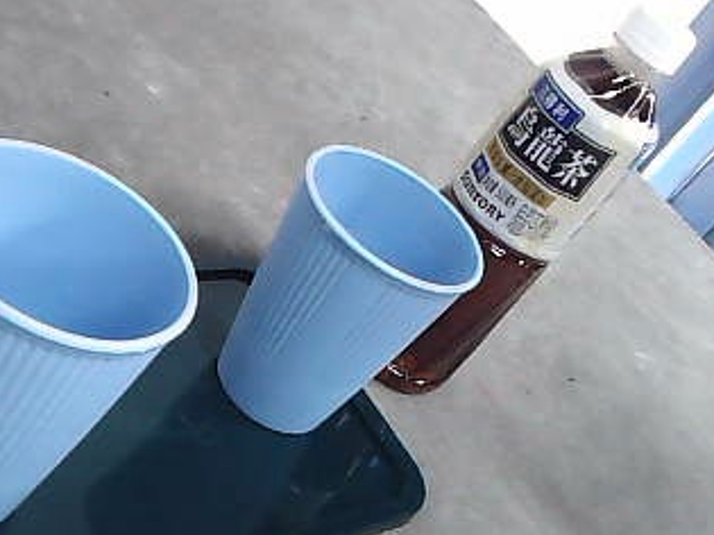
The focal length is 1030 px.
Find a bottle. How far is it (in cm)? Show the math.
Position in the image: (576, 132)
Endpoints: (475, 154), (570, 237)
Size in pixels = √((570 - 475)² + (237 - 154)²) = 126 px
True size ≈ 5.6 cm
Distance = focal length · true size / size in pixels = 1030 · 5.6 / 126 = 45.8 cm
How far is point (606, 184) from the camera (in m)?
0.440
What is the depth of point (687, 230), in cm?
96.6
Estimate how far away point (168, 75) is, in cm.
63.1
